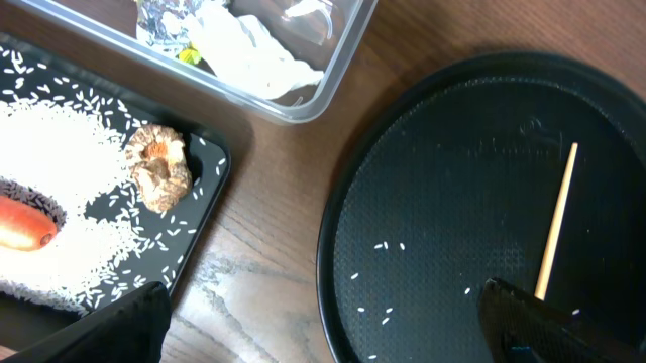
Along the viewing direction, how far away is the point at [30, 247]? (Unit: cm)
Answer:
23.0 centimeters
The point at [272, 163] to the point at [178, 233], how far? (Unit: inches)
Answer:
3.6 inches
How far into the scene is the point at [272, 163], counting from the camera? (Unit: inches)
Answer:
10.7 inches
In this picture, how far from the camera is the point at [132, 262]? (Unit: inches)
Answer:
10.0 inches
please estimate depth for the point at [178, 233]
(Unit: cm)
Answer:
25.8 centimeters
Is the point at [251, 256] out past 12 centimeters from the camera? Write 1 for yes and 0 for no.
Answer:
1
